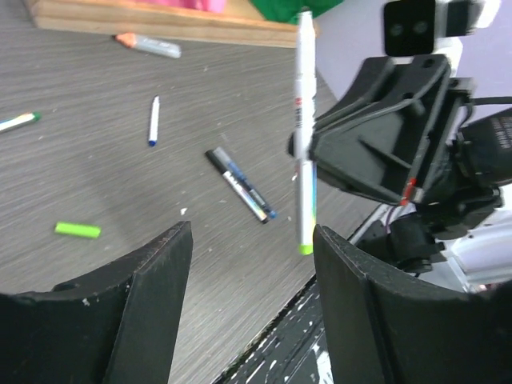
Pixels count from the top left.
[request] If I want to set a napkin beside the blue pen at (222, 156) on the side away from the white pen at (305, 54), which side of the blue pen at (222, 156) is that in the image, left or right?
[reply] Left.
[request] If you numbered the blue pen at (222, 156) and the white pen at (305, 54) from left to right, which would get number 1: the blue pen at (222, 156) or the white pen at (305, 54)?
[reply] The blue pen.
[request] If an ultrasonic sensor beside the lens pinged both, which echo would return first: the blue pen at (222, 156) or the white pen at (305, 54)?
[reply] The white pen.
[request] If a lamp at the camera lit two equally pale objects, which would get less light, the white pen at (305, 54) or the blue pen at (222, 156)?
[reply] The blue pen.
